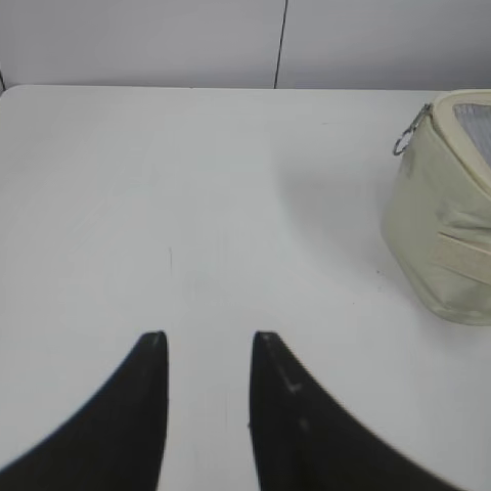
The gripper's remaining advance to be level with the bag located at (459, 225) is 24.3 centimeters.
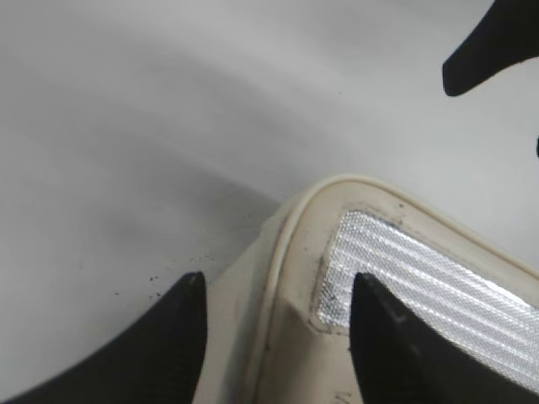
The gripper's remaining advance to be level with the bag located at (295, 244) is 3.0 centimeters.
